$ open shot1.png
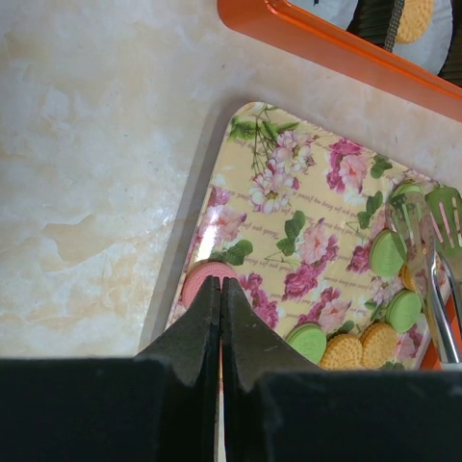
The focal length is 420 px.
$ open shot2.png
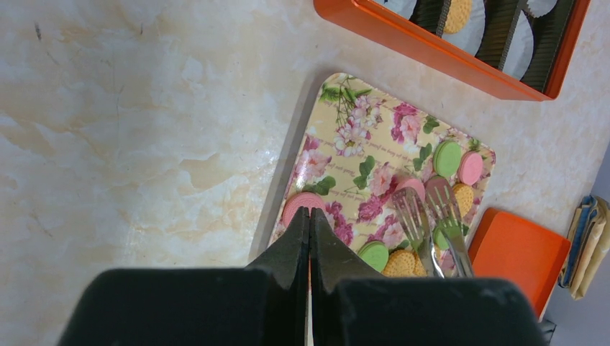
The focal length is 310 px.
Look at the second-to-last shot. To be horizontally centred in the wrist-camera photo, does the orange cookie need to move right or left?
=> left
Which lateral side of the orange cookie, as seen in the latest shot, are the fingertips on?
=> left
